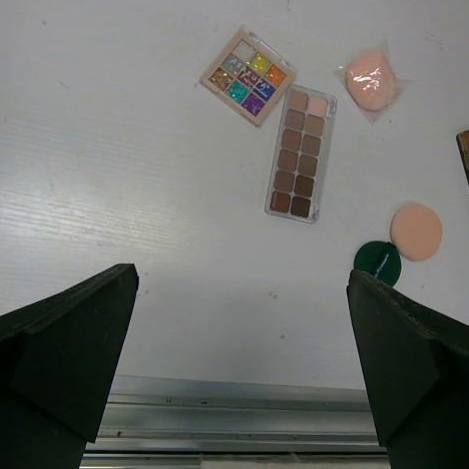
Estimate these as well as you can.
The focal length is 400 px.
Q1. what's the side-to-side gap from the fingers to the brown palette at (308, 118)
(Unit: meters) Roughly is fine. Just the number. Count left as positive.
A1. -0.06

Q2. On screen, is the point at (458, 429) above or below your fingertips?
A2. below

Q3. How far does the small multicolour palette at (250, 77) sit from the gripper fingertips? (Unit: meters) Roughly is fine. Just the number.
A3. 0.28

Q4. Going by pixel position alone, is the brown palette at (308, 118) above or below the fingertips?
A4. above

